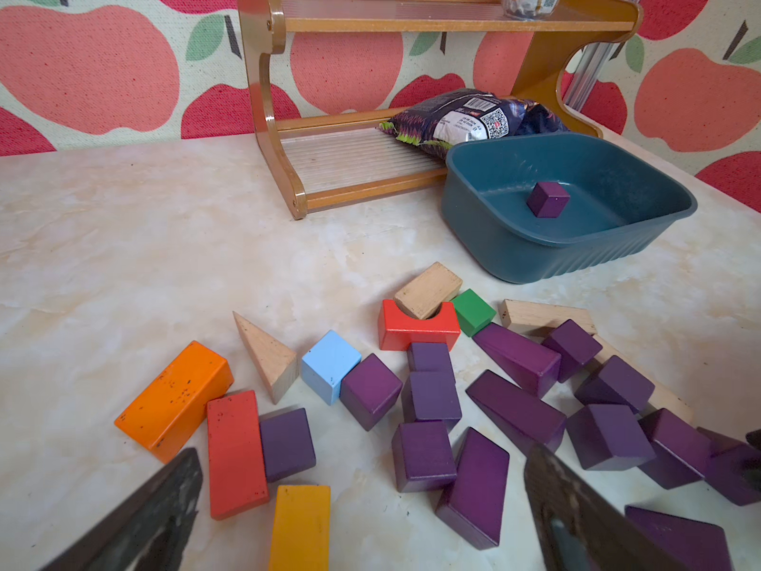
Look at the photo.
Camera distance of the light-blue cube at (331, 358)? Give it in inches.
The depth is 8.4 inches.

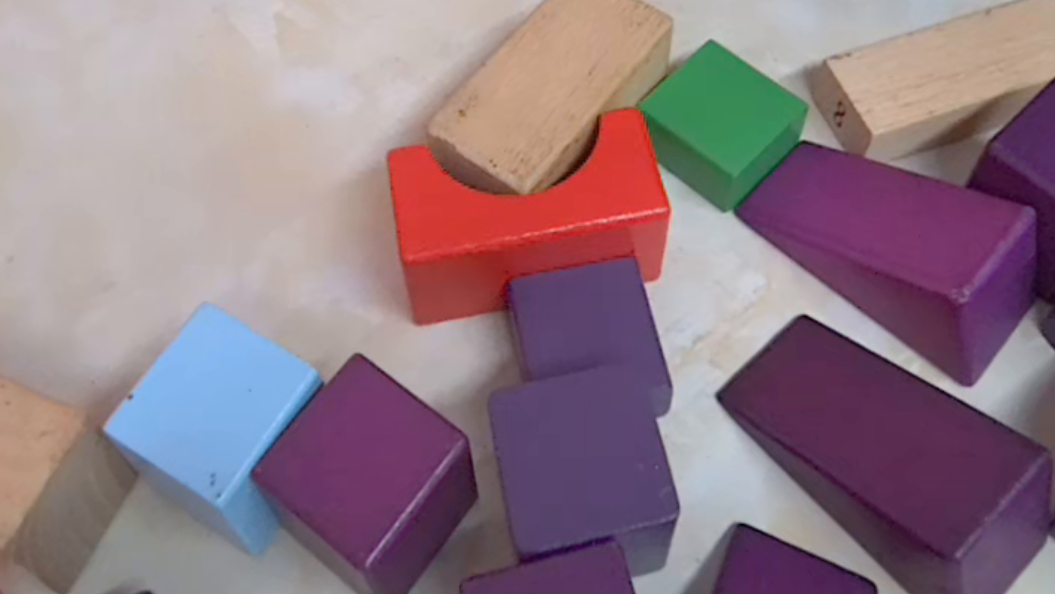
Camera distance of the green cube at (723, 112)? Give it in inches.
The depth is 9.4 inches.

